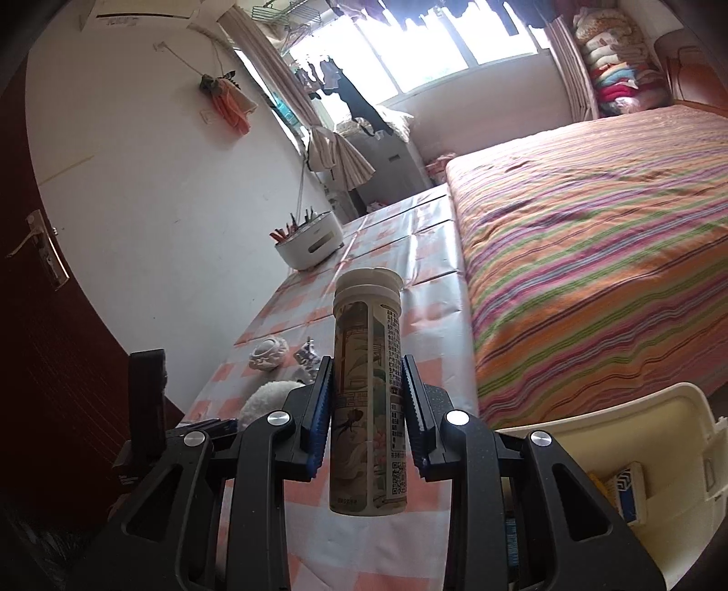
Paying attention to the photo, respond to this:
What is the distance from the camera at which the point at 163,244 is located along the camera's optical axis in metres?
0.719

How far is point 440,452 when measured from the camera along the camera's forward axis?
0.222 ft

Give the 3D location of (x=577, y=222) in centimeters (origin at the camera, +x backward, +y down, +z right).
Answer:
(-33.3, -11.7, 32.8)

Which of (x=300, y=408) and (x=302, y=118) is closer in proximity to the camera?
(x=300, y=408)

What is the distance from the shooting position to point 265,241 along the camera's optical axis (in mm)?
1158

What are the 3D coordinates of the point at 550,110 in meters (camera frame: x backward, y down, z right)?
(-1.723, -1.742, 1.709)

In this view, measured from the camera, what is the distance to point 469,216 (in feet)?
1.985

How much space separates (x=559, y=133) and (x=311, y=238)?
3.832 feet

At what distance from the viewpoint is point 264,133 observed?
1.309 meters

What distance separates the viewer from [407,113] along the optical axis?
2.140 metres

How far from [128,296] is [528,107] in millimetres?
3027

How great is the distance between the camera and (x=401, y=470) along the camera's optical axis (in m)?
0.088

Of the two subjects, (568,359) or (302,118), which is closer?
(568,359)

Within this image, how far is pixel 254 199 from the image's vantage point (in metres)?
1.153

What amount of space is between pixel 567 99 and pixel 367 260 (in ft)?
8.985

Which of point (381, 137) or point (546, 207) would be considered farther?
point (381, 137)

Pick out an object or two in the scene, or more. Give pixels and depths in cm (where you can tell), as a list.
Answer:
- upright printed tube [367,400]: 9.6 cm
- cream bin [637,455]

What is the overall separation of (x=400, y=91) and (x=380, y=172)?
37.19 inches
